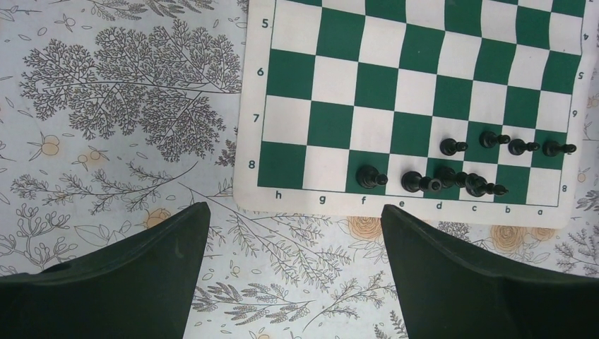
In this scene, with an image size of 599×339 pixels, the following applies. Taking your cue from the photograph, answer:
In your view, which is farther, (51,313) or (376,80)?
(376,80)

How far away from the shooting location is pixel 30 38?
0.214m

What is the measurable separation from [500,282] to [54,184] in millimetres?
276

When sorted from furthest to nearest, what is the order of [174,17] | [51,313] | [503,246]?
1. [503,246]
2. [174,17]
3. [51,313]

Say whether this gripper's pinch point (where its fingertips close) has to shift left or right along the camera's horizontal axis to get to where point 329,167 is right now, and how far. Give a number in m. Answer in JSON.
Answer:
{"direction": "right", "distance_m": 0.026}

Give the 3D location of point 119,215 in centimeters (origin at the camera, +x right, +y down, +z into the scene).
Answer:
(-14.0, 3.3, 23.2)

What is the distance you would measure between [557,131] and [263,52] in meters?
0.292

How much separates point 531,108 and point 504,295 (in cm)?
30.2

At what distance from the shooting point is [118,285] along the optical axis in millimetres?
74

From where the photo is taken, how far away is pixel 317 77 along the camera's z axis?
0.250m

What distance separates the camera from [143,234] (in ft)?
0.334

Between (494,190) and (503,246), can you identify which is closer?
(494,190)

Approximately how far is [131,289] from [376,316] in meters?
0.247

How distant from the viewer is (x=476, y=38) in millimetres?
271

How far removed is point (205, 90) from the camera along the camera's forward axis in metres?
0.237

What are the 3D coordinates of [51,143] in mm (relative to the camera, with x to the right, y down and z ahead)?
(-183, -21, 221)

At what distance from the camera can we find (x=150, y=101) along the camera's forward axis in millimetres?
231

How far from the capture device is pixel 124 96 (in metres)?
0.227

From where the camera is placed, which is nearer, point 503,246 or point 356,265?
point 356,265

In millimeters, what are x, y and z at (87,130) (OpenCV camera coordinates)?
(-159, -32, 224)

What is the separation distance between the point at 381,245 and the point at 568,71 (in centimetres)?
25.0

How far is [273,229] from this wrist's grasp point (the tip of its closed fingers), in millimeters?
110

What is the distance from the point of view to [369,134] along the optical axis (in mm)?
261

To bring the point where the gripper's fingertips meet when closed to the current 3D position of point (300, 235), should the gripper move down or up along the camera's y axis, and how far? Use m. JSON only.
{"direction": "down", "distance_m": 0.035}

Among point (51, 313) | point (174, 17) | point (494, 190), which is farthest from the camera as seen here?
point (494, 190)

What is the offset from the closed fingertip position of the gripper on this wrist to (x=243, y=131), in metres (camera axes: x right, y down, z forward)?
(-0.044, -0.052, 0.094)

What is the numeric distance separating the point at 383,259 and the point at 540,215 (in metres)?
0.170
